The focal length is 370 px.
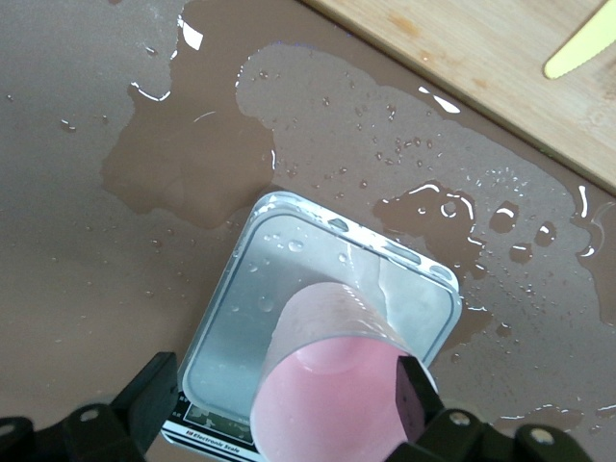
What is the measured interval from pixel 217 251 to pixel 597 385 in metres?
0.317

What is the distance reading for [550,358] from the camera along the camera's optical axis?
0.289 meters

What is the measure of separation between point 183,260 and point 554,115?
0.256 meters

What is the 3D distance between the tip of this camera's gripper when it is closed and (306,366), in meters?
0.051

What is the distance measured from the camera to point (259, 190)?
9.68 inches

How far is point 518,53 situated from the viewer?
0.712 ft

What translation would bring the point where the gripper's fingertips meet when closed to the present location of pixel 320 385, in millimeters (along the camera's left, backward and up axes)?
(-16, -39, -20)

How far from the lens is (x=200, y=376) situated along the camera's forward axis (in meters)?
0.237

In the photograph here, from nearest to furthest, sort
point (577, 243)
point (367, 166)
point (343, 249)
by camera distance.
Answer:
point (343, 249), point (367, 166), point (577, 243)

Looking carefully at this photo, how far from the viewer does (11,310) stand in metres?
0.260

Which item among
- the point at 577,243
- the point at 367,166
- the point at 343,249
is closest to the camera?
the point at 343,249

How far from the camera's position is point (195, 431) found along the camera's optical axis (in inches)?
10.50

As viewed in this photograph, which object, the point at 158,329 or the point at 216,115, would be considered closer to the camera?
the point at 216,115

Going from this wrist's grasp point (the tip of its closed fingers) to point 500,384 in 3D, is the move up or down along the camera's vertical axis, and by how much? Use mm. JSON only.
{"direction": "down", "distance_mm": 56}

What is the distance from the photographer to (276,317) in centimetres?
22.7

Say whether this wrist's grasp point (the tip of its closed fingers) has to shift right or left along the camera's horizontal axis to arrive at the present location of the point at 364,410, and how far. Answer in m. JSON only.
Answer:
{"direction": "right", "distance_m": 0.037}

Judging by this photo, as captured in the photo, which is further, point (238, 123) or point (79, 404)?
point (79, 404)

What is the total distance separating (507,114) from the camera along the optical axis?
0.741 ft

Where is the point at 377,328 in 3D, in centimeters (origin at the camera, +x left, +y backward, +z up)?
(-2.8, -15.8, -4.0)

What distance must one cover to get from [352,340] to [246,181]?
120 mm

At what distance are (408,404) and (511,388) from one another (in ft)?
0.705

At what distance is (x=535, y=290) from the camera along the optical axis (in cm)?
27.4

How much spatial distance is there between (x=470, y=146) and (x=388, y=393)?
16.4 centimetres

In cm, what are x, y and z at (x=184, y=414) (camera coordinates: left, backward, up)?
(9.0, -26.2, -12.7)

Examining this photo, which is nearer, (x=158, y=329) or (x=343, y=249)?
(x=343, y=249)

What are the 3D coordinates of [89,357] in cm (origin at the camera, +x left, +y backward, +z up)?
(16.2, -27.2, -9.0)

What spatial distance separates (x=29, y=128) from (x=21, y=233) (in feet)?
0.228
